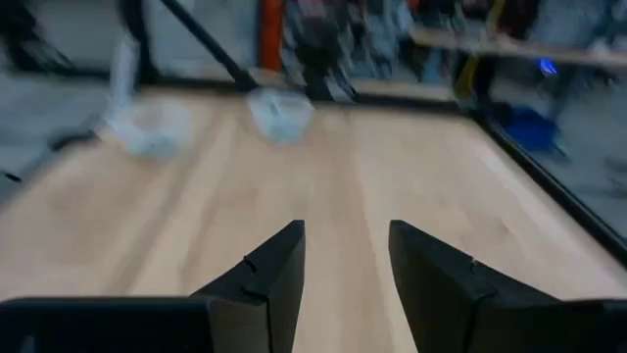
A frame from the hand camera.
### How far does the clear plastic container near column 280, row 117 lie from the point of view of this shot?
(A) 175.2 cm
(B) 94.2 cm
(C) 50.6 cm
(C)

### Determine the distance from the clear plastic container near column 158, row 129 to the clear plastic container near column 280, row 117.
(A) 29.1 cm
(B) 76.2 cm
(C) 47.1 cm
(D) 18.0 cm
(D)

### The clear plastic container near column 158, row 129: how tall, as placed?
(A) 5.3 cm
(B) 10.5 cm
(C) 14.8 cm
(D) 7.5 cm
(A)

